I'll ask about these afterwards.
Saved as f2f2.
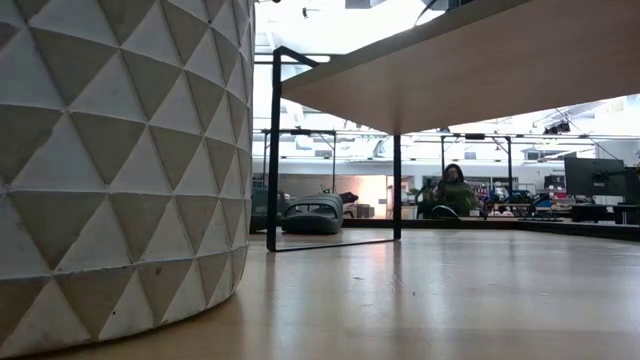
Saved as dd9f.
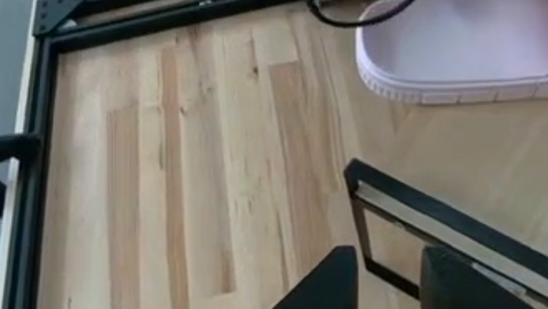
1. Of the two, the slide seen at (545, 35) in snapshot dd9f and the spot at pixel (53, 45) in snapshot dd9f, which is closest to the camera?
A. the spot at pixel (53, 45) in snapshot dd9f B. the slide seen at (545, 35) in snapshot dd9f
B.
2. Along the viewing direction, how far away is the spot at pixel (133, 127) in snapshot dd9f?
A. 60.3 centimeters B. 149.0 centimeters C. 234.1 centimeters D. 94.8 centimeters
A.
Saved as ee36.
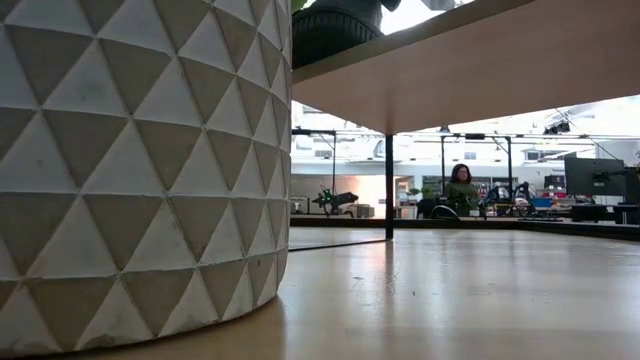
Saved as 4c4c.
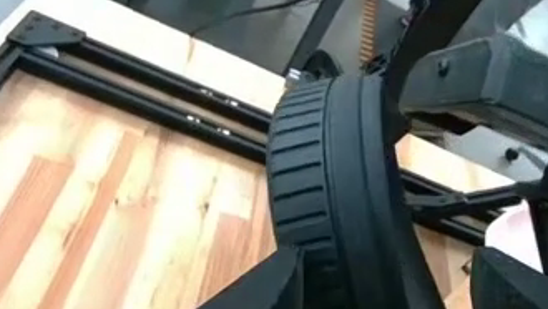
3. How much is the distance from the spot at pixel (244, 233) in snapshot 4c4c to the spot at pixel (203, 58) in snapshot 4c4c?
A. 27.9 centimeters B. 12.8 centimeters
A.
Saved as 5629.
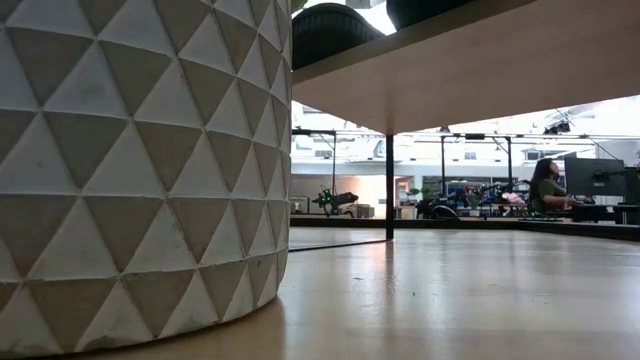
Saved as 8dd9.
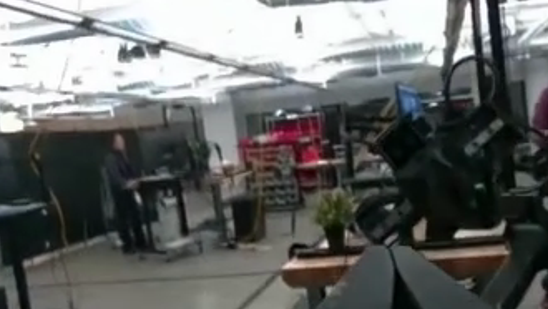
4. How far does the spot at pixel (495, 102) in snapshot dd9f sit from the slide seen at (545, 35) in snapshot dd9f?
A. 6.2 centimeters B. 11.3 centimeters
A.
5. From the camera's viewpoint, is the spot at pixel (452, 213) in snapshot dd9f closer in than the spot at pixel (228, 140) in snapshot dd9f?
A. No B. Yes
B.
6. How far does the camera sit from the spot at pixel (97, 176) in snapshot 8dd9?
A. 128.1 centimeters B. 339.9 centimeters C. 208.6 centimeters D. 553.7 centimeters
D.
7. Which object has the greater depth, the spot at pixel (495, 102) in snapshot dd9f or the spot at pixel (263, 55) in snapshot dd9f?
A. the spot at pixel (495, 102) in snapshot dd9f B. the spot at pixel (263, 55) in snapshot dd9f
B.
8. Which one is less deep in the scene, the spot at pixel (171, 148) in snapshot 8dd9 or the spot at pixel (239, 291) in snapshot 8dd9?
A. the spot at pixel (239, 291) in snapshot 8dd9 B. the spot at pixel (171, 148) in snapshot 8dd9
A.
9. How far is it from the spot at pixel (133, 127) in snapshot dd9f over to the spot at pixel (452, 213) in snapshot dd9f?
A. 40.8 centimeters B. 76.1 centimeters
A.
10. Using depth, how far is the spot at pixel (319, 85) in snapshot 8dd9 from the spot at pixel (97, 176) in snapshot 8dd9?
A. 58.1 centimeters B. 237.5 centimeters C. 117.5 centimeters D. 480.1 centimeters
B.
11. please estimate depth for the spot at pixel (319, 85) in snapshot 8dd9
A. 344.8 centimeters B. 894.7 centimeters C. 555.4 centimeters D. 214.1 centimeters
C.
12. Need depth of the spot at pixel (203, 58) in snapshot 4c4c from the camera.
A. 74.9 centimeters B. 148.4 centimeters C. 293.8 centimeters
A.
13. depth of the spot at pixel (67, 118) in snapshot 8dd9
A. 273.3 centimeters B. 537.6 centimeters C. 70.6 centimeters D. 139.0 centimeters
B.
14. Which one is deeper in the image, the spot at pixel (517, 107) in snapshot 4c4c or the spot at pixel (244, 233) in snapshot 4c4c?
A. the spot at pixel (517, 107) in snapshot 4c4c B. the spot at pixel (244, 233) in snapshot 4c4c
B.
